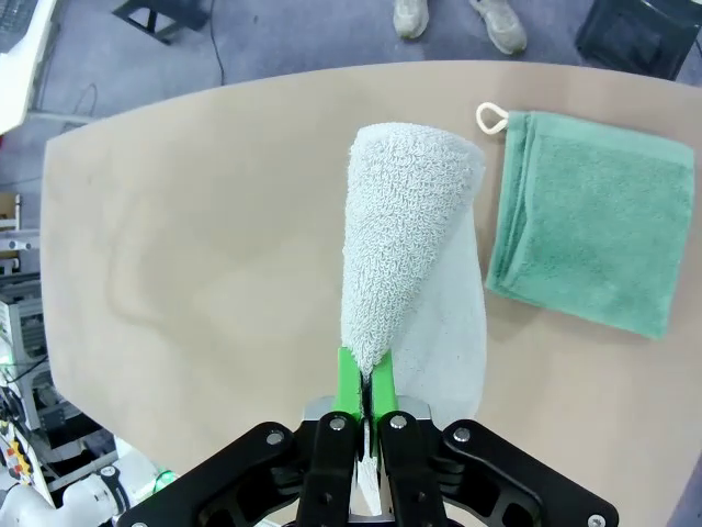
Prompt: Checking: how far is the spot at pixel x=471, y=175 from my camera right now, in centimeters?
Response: Close to 13cm.

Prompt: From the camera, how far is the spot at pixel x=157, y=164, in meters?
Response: I'd estimate 0.52m.

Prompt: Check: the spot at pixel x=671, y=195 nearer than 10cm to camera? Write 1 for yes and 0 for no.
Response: 0

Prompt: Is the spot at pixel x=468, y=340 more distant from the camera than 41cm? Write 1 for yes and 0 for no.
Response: 0

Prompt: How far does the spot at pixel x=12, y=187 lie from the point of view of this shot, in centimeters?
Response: The spot at pixel x=12, y=187 sits about 287cm away.

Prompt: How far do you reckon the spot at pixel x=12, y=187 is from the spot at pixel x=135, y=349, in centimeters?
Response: Somewhere around 394cm.

